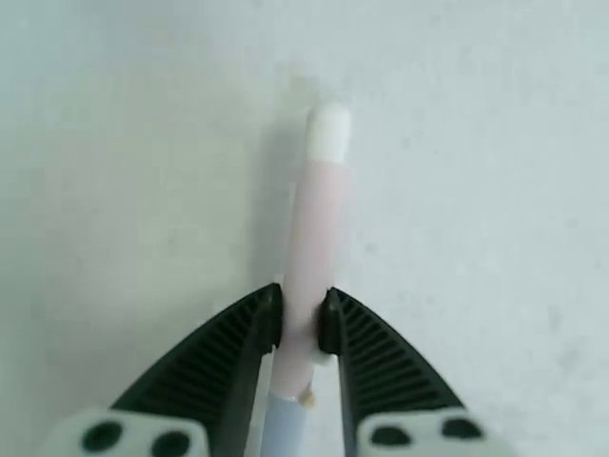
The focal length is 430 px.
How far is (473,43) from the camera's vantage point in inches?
5.18

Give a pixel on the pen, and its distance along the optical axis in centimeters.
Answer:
(314,229), 12.5 centimeters

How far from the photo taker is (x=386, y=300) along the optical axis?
0.456 feet

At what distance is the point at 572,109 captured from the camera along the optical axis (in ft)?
0.434

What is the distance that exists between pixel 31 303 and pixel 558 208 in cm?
17.3

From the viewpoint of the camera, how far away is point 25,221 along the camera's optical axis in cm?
14.1

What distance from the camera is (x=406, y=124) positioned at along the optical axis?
0.134 m

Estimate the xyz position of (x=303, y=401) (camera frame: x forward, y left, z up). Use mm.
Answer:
(131, 3, -52)

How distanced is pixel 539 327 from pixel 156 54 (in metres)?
0.148

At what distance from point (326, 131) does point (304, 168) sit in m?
0.013

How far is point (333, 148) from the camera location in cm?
12.5

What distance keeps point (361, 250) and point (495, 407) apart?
6.7 cm

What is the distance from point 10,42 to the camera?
134 mm

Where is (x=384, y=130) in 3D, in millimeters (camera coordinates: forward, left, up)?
(135, -22, 31)

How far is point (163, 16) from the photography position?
13.3 centimetres
